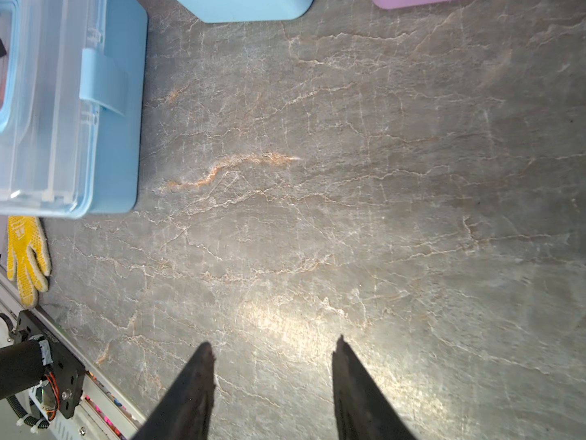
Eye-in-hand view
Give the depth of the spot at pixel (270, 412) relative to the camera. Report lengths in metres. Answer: That's 0.246m.
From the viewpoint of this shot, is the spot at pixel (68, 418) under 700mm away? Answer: yes
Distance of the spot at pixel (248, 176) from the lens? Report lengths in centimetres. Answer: It's about 25.9cm away.
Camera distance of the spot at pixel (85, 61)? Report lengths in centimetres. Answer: I'd estimate 24.7cm.
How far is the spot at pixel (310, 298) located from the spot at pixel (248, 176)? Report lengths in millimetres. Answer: My estimate is 118mm.
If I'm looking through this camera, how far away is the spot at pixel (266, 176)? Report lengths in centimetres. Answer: I'd estimate 25.2cm.
